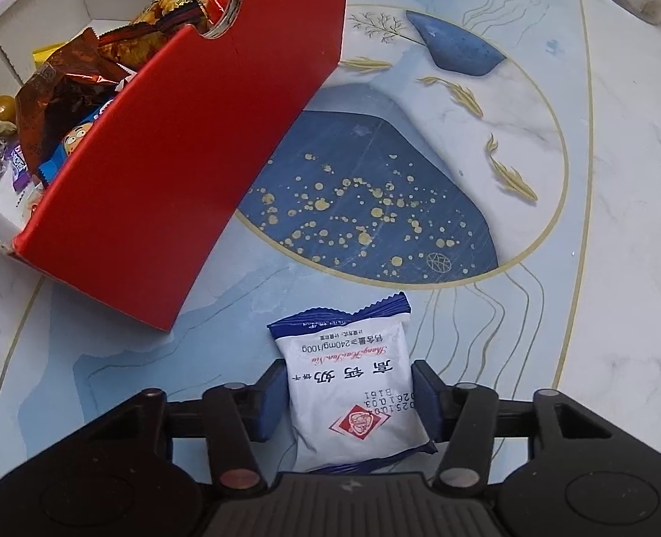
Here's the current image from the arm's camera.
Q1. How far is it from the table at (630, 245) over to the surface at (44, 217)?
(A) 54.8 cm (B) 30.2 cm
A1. B

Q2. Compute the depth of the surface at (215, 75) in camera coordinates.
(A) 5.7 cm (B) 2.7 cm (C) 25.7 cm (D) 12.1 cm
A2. D

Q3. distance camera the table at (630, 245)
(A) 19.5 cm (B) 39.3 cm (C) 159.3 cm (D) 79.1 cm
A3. A

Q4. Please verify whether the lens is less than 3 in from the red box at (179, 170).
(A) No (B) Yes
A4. A

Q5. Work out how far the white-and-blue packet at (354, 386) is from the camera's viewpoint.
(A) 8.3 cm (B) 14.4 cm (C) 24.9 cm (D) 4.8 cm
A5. B

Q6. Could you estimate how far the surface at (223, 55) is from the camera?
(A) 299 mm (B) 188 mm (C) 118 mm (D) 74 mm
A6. C

